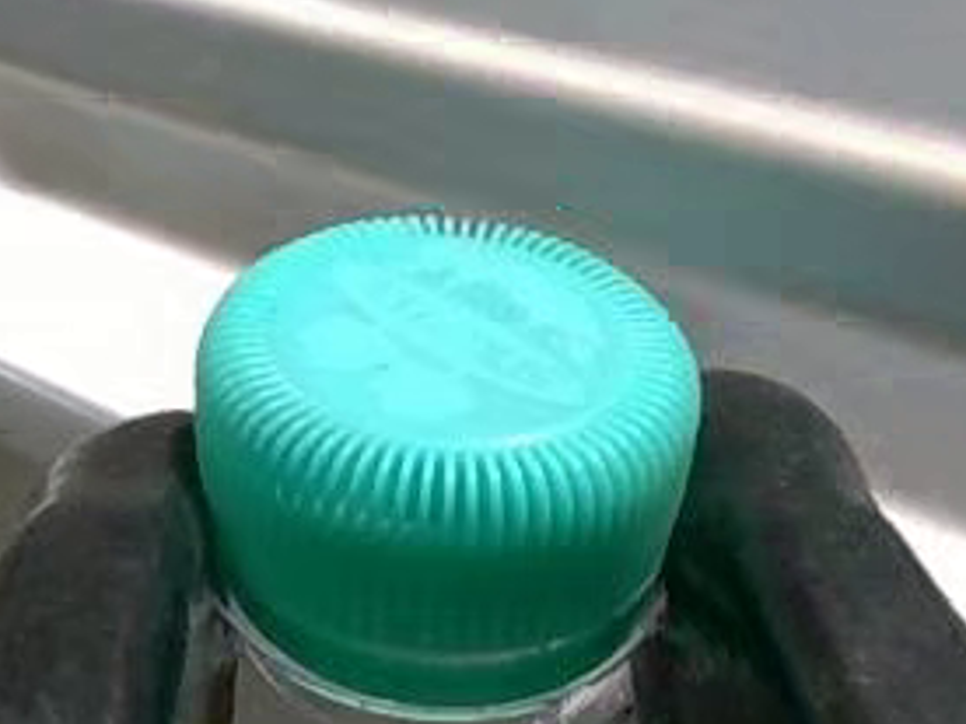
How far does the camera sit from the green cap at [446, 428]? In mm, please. 74 mm
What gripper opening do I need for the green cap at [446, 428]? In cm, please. 2.7 cm
